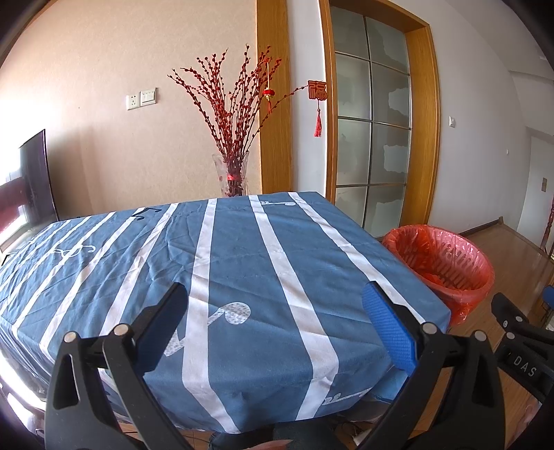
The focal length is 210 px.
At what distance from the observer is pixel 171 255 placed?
363 millimetres

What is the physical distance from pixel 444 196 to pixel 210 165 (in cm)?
187.6

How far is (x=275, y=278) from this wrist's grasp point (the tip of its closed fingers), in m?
0.18

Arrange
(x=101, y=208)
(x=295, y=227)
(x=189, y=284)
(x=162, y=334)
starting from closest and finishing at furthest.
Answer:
(x=162, y=334), (x=189, y=284), (x=295, y=227), (x=101, y=208)

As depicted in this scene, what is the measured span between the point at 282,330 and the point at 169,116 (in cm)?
103.3

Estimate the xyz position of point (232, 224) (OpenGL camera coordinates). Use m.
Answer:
(-0.098, 0.004, -0.485)

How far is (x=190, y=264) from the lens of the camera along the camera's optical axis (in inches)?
13.31

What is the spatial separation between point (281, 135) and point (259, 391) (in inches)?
40.02

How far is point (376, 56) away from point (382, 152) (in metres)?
0.81

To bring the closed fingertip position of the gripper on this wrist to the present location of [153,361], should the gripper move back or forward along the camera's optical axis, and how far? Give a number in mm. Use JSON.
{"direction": "back", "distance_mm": 67}

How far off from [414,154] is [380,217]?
64.2 cm

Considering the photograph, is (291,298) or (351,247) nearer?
(291,298)

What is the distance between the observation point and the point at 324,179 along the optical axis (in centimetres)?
114.2

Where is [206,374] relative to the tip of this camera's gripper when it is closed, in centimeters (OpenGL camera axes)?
(-6.7, -11.1, -3.3)

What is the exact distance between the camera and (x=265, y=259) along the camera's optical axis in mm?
356

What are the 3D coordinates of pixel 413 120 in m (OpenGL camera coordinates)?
(1.162, 0.885, -1.348)

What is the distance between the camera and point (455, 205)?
1.52 m

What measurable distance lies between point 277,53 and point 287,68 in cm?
9.8

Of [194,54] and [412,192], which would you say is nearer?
[194,54]

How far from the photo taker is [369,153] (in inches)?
56.84

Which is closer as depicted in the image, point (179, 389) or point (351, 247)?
point (179, 389)

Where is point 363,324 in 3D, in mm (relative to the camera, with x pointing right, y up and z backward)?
(105, -117, -219)

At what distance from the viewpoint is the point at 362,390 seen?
0.614 feet

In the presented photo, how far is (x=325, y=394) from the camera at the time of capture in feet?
0.58

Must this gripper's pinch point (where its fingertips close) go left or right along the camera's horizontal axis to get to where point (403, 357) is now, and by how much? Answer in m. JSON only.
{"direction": "right", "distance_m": 0.051}

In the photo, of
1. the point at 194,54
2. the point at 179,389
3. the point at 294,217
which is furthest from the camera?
the point at 194,54

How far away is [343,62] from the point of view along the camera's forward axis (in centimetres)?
110.5
